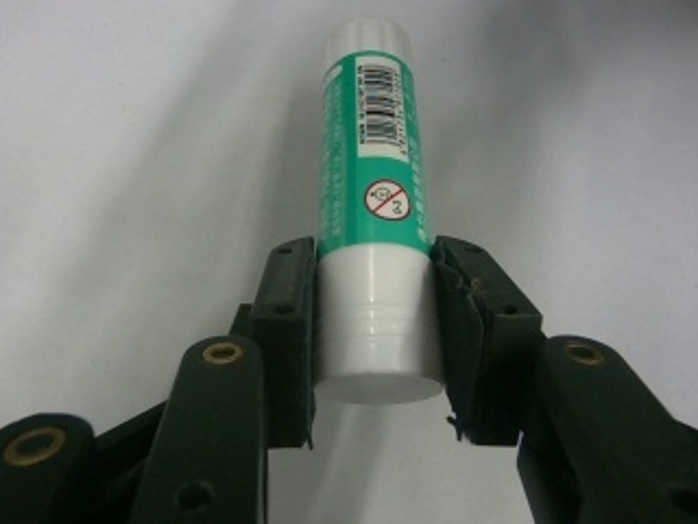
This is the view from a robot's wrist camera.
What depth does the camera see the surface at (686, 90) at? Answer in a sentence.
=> The estimated depth of the surface at (686, 90) from the camera is 20.9 cm.
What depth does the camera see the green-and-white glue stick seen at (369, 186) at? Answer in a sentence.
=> The estimated depth of the green-and-white glue stick seen at (369, 186) from the camera is 8.7 cm.
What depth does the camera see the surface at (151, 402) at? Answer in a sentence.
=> The estimated depth of the surface at (151, 402) from the camera is 13.6 cm.
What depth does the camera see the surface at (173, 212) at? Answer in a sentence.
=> The estimated depth of the surface at (173, 212) from the camera is 15.9 cm.
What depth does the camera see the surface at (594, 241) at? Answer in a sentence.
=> The estimated depth of the surface at (594, 241) from the camera is 17.5 cm.
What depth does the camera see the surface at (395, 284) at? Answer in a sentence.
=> The estimated depth of the surface at (395, 284) from the camera is 7.8 cm.
